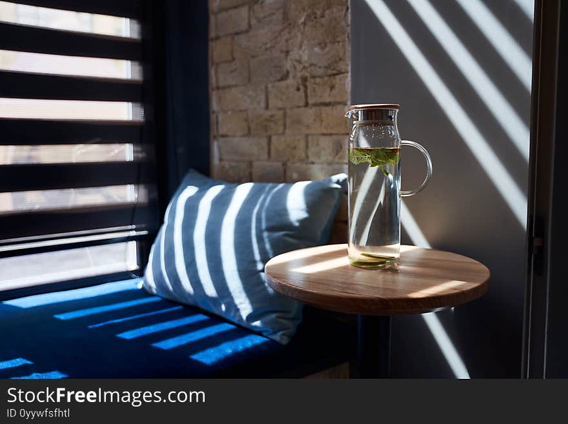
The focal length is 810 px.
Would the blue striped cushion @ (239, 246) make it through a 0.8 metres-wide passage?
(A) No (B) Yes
(B) Yes
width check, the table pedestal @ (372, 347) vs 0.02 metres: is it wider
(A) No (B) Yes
(B) Yes
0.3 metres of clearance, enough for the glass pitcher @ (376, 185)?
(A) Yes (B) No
(A) Yes
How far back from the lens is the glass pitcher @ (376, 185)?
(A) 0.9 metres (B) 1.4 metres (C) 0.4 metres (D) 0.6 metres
(B) 1.4 metres
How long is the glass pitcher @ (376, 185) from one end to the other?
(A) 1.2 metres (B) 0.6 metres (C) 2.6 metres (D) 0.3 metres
(D) 0.3 metres
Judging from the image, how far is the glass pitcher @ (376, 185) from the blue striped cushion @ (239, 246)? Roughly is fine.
0.4 metres
